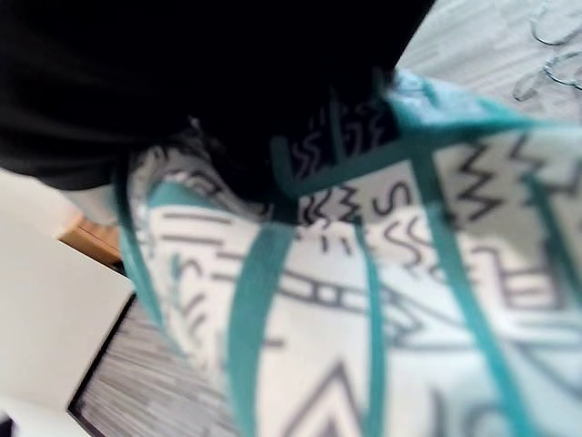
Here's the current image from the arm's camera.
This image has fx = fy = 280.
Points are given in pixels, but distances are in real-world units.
<question>What is the Euclidean distance between pixel <88, 80> and pixel <370, 263>? Round it. Write numbers in words.</question>
<answer>nine centimetres</answer>
<question>What's the z-distance of pixel <88, 80> from the camera? Round it. Write numbers in words.</question>
<answer>eight centimetres</answer>
<question>Taking 7 centimetres as the threshold, is pixel <499, 125> beyond it from the camera? Yes or no?</question>
<answer>yes</answer>
<question>Tell me how far it is between pixel <499, 125> and pixel <415, 239>. Round it. Write numbers in words.</question>
<answer>five centimetres</answer>
<question>pixel <332, 422> further than 4 centimetres from cam
Yes or no?</question>
<answer>yes</answer>
<question>Is it pixel <149, 256> or pixel <370, 263> that's closer to the camera?</question>
<answer>pixel <370, 263></answer>
